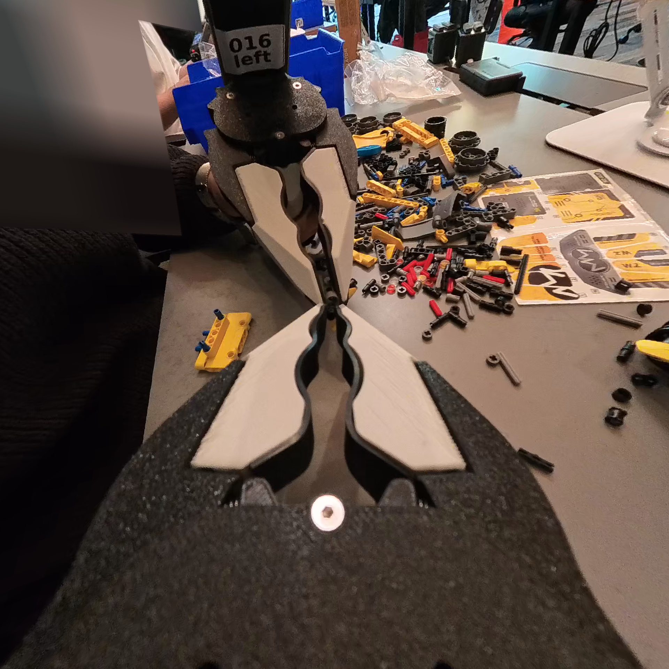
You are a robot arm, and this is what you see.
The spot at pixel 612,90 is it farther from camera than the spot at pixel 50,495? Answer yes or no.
Yes
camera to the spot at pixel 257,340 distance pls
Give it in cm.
23.6 centimeters
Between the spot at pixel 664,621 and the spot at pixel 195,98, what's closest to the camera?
The spot at pixel 664,621
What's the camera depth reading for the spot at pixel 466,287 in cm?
23.2 centimeters
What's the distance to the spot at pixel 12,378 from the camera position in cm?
16.5 centimeters
